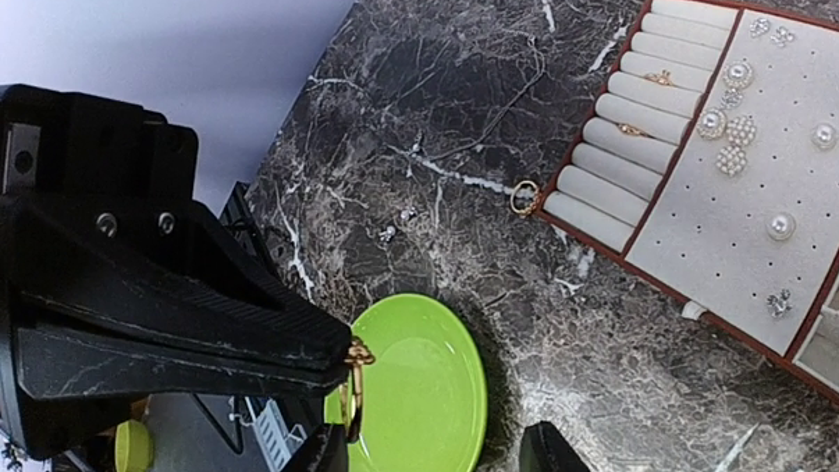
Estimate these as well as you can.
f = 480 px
Prompt: Relative to my gripper, is the tray at 821,203 on the left or the right?
Response: Compared with the jaws, the tray at 821,203 is off to the right.

Prompt: What's the forward offset of the tray at 821,203 from the fingertips along the tool axis?
Response: Moving straight along its axis, the tool tip reaches the level of the tray at 821,203 after 7.4 cm.

Prompt: Quick one: in the hand's frame, is the tray at 821,203 up or down from the tool line, and how far?
Response: Seen from the wrist camera, the tray at 821,203 sits off the gripper axis vertically, at 2.2 cm up.

